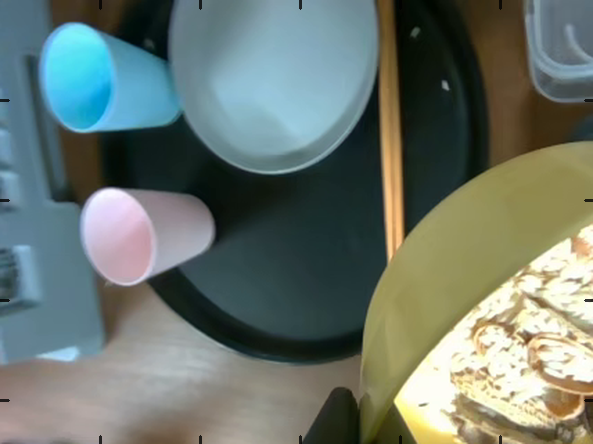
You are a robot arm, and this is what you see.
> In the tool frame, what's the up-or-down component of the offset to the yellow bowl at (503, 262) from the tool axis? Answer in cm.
Roughly 4.0 cm up.
